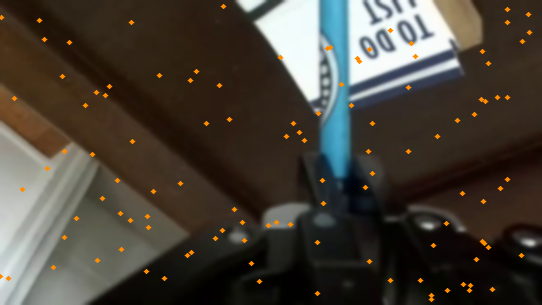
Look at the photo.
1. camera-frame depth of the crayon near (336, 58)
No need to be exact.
Measured from the camera, the crayon near (336, 58) is 7 inches away.
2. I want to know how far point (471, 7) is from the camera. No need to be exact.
The camera sees point (471, 7) at a depth of 10 inches.
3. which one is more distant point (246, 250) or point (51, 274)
Of point (246, 250) and point (51, 274), the one with the larger depth is point (51, 274).
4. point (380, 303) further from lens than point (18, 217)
no
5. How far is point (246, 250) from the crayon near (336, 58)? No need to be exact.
A string stretched from point (246, 250) to the crayon near (336, 58) would measure 3 inches.
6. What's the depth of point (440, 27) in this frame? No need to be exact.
Measured from the camera, point (440, 27) is 10 inches away.
